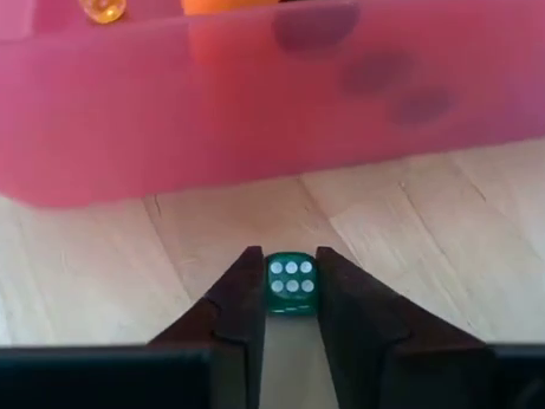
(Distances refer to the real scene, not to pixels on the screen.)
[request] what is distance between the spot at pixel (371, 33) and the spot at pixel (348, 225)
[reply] Estimated: 0.053 m.
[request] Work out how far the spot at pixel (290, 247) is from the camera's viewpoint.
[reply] About 0.103 m from the camera.
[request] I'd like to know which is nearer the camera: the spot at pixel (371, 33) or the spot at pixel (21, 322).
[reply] the spot at pixel (371, 33)
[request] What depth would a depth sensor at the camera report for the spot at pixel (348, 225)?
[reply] The spot at pixel (348, 225) sits about 0.106 m away.
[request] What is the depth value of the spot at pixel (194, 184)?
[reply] Looks like 0.106 m.
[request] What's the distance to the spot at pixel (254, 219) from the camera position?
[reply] Maybe 0.106 m.
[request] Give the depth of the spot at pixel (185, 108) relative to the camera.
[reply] Roughly 0.075 m.
